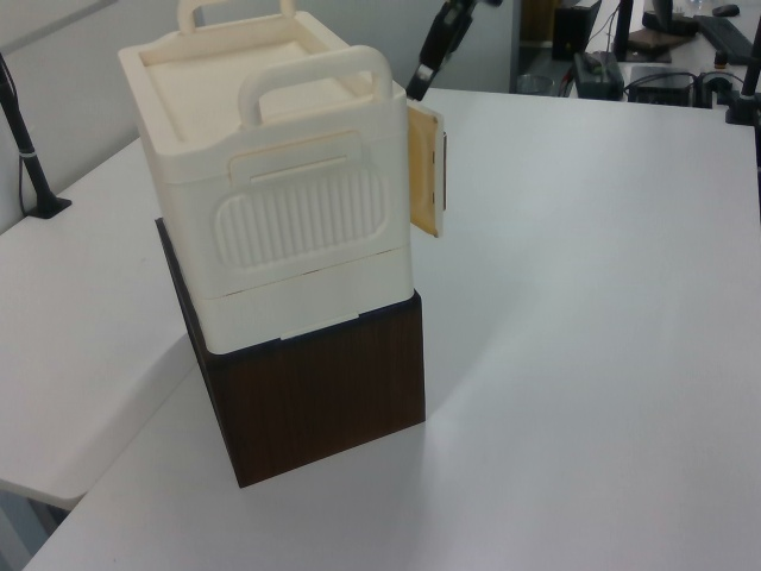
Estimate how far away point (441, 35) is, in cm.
77.7
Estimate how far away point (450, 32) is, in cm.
76.9
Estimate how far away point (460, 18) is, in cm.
78.3
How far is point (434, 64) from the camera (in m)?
0.816
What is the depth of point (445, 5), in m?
0.799
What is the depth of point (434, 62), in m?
0.809
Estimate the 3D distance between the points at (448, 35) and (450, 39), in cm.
0.6
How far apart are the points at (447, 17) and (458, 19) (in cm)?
2.2
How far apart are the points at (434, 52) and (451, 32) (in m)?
0.041
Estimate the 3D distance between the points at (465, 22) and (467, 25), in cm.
0.5
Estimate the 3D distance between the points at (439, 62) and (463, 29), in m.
0.045
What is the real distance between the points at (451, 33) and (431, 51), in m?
0.041
